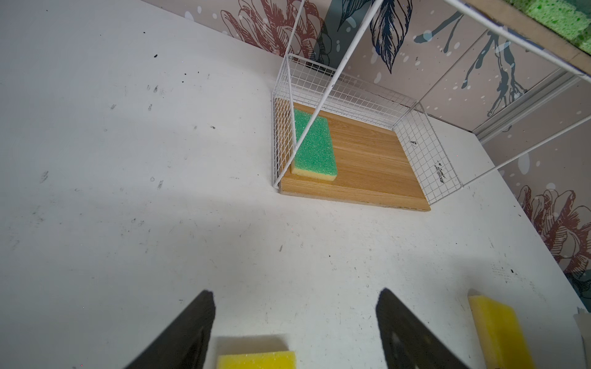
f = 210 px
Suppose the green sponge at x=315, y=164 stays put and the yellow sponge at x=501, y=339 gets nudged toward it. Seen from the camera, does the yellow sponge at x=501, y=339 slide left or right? left
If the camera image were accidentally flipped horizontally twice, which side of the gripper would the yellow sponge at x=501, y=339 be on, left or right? right
